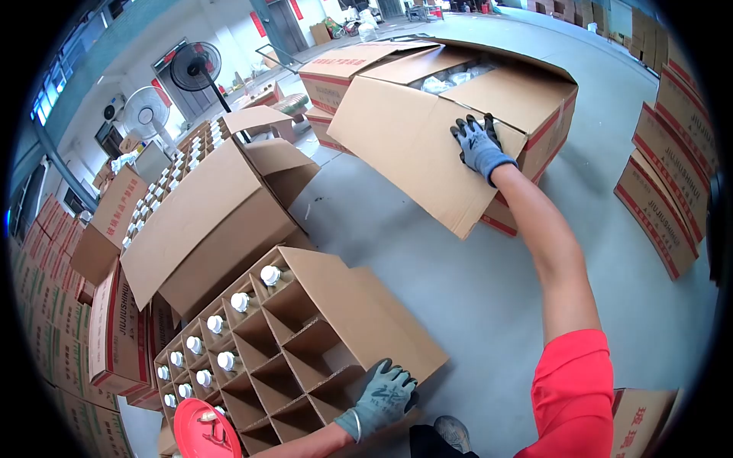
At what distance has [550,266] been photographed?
0.196 m

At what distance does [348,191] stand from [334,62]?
70.0cm

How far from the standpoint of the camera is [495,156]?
14.11 inches

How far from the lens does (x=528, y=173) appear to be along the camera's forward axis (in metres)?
0.475

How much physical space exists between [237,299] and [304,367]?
23.8cm

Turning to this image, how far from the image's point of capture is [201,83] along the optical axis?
125.4cm

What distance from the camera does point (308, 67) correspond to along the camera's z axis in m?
1.075

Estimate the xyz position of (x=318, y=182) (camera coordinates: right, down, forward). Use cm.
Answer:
(-29.4, -27.0, 136.9)

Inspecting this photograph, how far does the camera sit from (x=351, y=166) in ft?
4.185

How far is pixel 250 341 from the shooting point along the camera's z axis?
48.3 cm

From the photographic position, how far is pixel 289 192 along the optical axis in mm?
932

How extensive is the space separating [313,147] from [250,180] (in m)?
1.109

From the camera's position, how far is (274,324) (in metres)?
0.466

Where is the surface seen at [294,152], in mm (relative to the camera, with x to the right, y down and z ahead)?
(-321, -329, 959)

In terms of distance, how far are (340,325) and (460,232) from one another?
0.324m

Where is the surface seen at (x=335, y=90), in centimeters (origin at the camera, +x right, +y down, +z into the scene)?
(-14.8, -64.1, 95.2)
